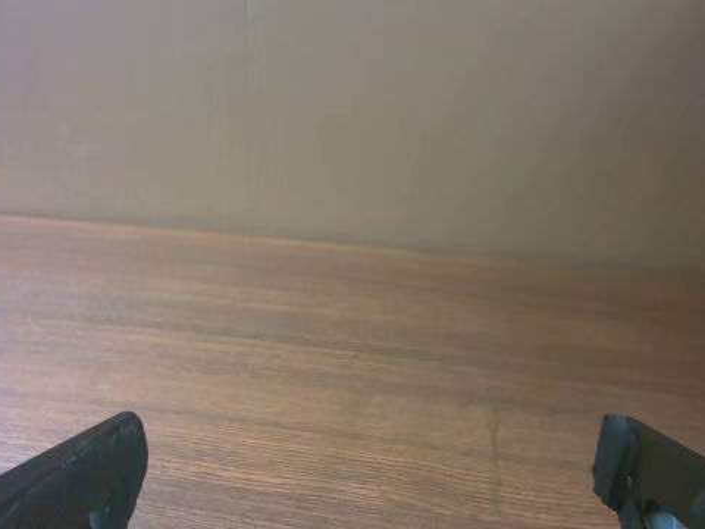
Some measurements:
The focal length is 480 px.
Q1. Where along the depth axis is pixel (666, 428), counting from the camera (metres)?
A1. 0.348

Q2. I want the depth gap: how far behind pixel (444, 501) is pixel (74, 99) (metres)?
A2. 0.334

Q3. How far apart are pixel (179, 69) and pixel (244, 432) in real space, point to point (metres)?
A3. 0.457

